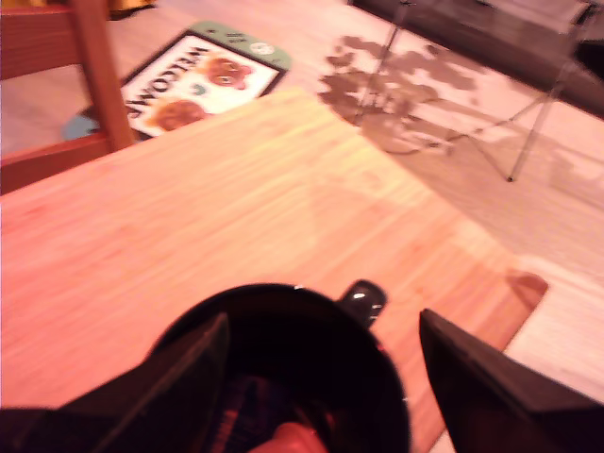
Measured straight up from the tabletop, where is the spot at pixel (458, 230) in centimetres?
Its height is 0.0 centimeters.
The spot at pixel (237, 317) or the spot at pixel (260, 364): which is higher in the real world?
It's the spot at pixel (237, 317).
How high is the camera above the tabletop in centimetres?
The camera is at 22.2 centimeters.
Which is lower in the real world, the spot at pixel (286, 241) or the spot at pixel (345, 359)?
The spot at pixel (286, 241) is lower.
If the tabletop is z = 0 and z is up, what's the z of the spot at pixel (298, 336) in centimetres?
It's 6.7 centimeters up.
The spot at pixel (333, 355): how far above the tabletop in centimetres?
Its height is 7.1 centimeters.
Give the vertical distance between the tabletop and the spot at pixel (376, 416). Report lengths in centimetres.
It's 7.6 centimeters up.
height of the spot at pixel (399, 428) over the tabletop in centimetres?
It's 9.1 centimeters up.
